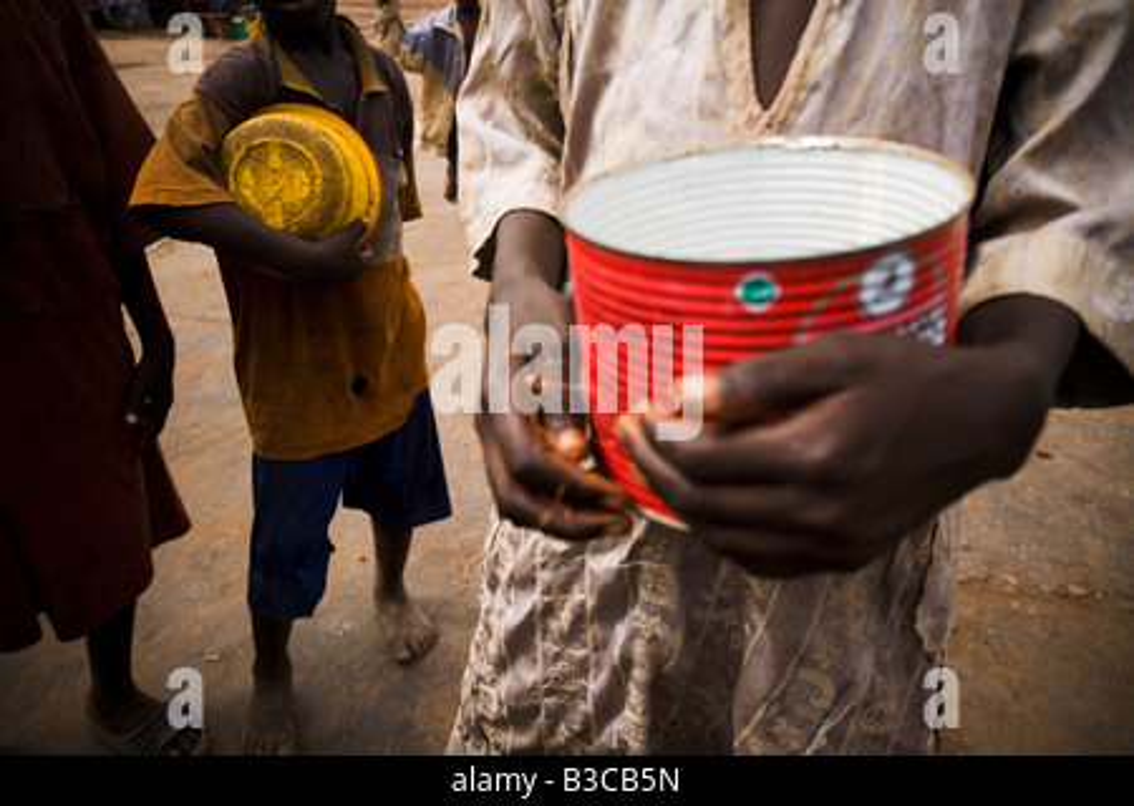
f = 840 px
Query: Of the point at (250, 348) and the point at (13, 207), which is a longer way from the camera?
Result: point at (250, 348)
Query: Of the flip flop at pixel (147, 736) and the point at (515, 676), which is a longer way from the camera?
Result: flip flop at pixel (147, 736)
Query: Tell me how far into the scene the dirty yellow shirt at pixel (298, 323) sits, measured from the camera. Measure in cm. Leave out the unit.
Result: 88.9
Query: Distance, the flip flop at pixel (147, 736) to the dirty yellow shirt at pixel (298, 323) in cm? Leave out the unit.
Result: 51.5
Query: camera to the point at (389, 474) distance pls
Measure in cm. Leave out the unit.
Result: 101.3
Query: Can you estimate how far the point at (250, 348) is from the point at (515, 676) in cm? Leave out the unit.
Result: 47.3
